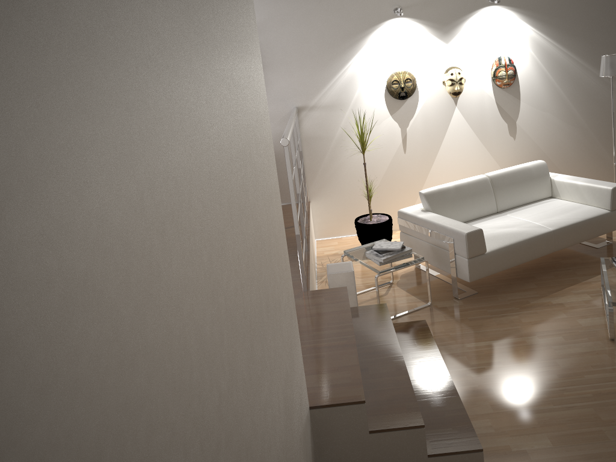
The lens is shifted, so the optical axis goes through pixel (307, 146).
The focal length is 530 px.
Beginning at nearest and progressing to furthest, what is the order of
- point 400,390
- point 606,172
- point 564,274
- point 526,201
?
point 400,390
point 564,274
point 526,201
point 606,172

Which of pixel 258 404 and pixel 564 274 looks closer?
pixel 258 404

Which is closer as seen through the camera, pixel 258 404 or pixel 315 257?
pixel 258 404

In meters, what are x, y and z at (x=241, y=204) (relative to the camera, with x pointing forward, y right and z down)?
(1.19, -0.15, 0.13)

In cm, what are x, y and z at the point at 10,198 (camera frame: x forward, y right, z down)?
(32, -18, 3)

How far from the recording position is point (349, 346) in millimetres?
2782

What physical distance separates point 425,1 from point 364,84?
3.46 feet

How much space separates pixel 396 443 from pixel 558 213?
2908 mm

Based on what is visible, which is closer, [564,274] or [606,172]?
[564,274]

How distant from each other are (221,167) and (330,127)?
4681 mm

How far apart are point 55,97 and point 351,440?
242cm

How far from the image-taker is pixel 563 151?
5690 mm

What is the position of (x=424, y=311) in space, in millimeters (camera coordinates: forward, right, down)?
(3968, 877, 1244)

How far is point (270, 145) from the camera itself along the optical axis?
2028 mm

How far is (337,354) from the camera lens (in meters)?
2.72

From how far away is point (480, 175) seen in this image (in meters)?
4.82

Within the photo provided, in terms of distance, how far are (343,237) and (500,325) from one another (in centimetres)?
239

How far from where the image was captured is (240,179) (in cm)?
122

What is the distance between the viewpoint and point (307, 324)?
3075 mm

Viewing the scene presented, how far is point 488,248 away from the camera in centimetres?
403

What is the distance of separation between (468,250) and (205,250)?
135 inches

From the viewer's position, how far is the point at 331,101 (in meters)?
5.62

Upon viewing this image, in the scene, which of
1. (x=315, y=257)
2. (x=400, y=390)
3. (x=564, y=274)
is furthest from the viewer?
(x=315, y=257)
